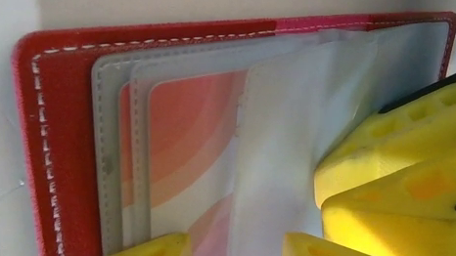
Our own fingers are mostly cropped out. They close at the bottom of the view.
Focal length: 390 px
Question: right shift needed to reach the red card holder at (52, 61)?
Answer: No.

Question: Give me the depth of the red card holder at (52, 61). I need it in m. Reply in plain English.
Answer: From the lens, the red card holder at (52, 61) is about 0.066 m away.

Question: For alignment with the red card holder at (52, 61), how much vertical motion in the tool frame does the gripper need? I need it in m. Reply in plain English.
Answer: In gripper coordinates, the vertical delta from the gripper's pointing axis to the red card holder at (52, 61) is 0.051 m up.

